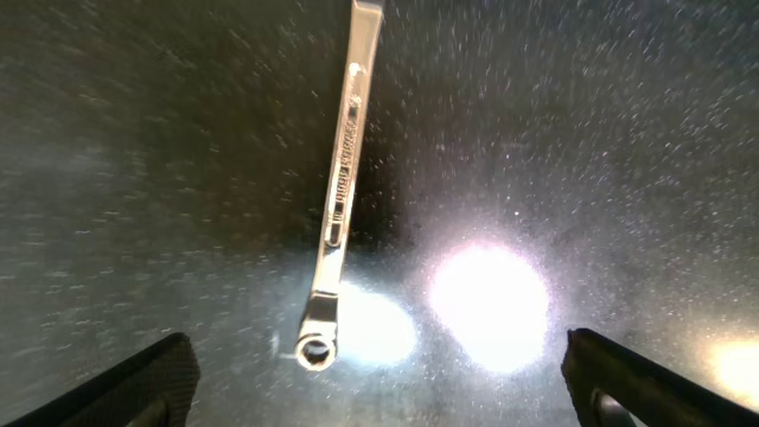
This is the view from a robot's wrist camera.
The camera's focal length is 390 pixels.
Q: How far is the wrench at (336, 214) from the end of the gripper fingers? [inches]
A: 3.9
